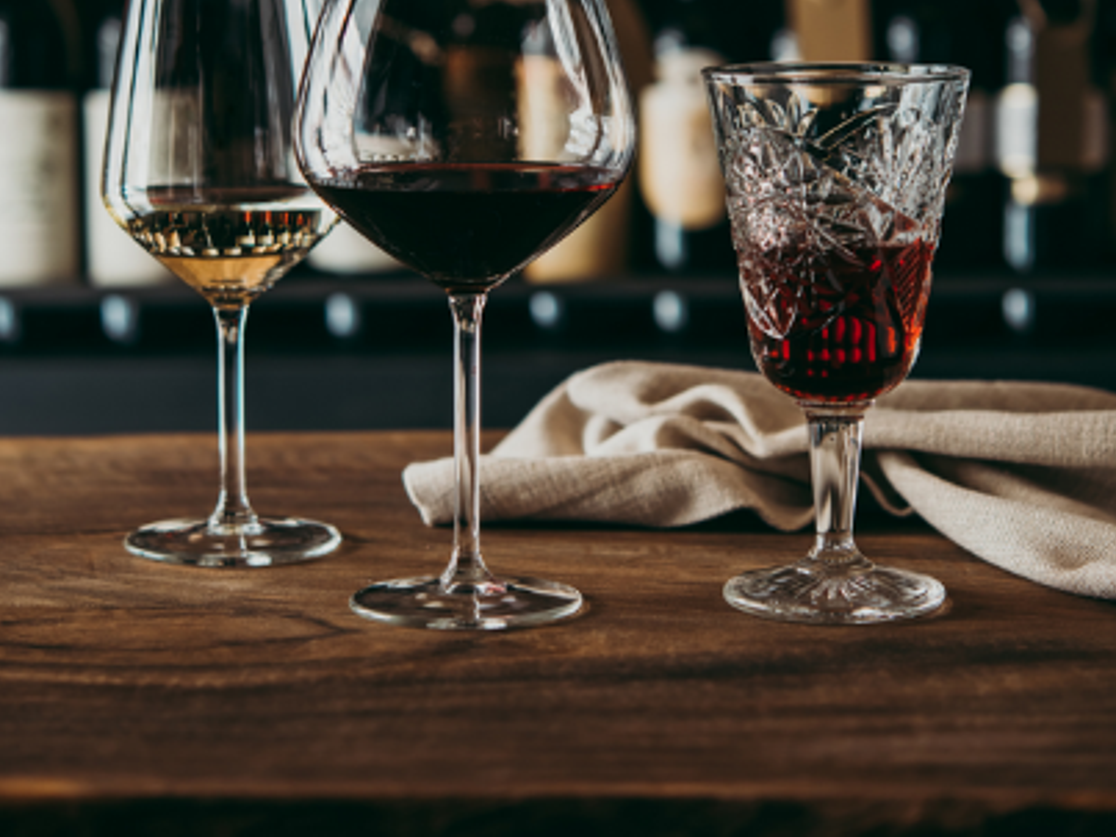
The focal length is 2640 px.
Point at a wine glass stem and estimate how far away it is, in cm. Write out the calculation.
Pixel: (466, 442)
Edges: (466, 583), (469, 295)
Size in pixels = √((469 - 466)² + (583 - 295)²) = 288 px
Real size ≈ 9.5 cm
Distance from the camera = focal length × real size / size in pixels = 2640 × 9.5 / 288 = 87.1 cm
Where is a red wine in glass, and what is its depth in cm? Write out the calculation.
Pixel: (469, 214)
Edges: (336, 212), (616, 189)
Size in pixels = √((616 - 336)² + (212 - 189)²) = 281 px
Real size ≈ 9.3 cm
Distance from the camera = focal length × real size / size in pixels = 2640 × 9.3 / 281 = 87.4 cm
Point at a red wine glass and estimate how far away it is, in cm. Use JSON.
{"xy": [463, 162], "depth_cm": 86.3}
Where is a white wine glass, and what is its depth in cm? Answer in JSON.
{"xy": [220, 187], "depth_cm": 96.2}
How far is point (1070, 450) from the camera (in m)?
0.95
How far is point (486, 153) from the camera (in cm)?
86.1
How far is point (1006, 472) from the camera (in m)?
0.97
